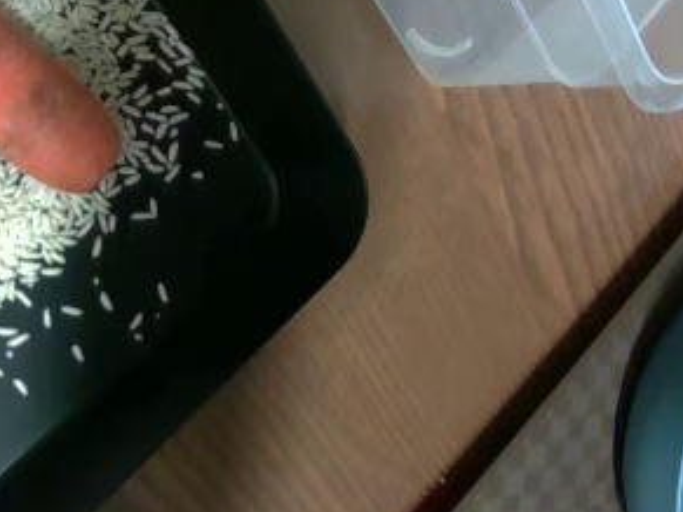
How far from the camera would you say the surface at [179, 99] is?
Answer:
24.2 centimeters
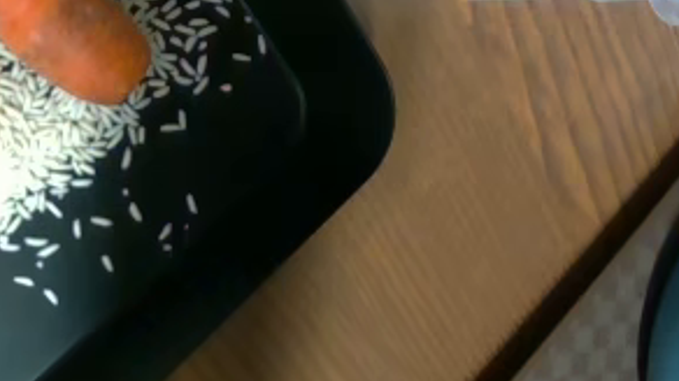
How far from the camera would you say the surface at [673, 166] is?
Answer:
38.9 centimeters
